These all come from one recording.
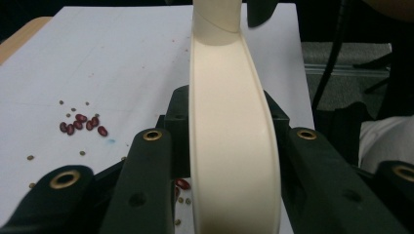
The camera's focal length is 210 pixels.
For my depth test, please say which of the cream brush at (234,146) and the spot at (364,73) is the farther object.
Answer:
spot at (364,73)
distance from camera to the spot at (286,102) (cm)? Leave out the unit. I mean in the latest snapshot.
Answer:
25.8
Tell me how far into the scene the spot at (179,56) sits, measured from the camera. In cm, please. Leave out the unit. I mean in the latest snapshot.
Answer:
33.4
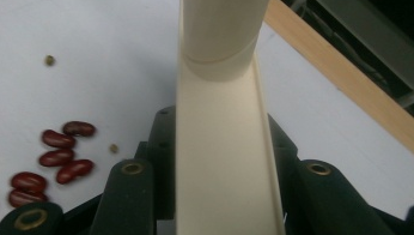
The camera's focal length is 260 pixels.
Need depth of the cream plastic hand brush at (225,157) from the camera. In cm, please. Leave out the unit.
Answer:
7.8
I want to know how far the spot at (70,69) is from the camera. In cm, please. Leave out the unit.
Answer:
14.6
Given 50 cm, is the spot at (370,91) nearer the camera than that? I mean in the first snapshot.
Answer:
no
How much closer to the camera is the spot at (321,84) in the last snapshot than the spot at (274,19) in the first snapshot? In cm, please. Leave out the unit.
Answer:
13.0
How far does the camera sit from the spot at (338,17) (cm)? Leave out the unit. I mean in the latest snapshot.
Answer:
140.5
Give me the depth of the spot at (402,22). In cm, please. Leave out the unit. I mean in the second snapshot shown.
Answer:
130.1
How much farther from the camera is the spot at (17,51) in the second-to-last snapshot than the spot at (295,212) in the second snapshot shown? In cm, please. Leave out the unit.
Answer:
31.6
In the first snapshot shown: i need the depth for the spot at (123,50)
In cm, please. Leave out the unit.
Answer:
35.9
